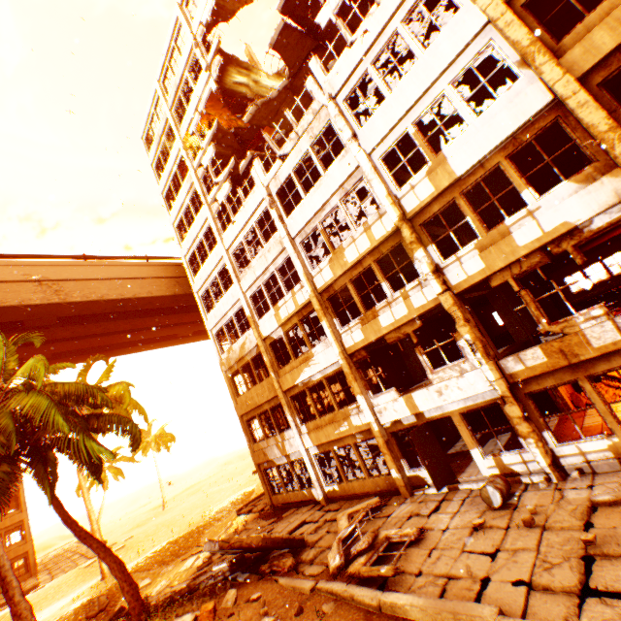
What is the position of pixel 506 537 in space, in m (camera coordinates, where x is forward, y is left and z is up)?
(7.06, -4.47, -5.15)

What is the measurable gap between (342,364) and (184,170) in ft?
59.0

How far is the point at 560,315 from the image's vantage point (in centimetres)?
1611

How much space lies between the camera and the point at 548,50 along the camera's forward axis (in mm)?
7754

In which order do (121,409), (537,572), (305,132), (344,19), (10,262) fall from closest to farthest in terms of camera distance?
(537,572) < (305,132) < (344,19) < (10,262) < (121,409)

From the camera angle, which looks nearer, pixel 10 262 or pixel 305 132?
pixel 305 132

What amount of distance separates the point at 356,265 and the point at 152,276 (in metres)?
17.9

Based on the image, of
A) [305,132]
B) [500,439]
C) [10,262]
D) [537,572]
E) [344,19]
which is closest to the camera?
[537,572]

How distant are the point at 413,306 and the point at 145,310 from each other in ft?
75.9

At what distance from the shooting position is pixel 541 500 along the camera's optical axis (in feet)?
25.5

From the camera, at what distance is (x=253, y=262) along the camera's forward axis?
1712 centimetres

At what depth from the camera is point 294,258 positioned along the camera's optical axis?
1442 cm

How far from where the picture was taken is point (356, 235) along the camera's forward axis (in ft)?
40.3

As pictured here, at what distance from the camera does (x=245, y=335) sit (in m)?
18.5

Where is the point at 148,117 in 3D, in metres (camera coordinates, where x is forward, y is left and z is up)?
(24.75, 12.88, 15.35)

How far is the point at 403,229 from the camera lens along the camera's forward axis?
1060 cm

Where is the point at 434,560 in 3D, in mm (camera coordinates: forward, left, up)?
(7383, -2942, -5941)

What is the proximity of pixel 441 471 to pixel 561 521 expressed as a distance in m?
4.04

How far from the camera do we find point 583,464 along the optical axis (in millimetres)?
8117

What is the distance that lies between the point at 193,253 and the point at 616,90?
2176 centimetres

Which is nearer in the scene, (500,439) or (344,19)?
(500,439)

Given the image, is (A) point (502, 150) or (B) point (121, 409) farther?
(B) point (121, 409)

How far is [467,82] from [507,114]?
341 cm
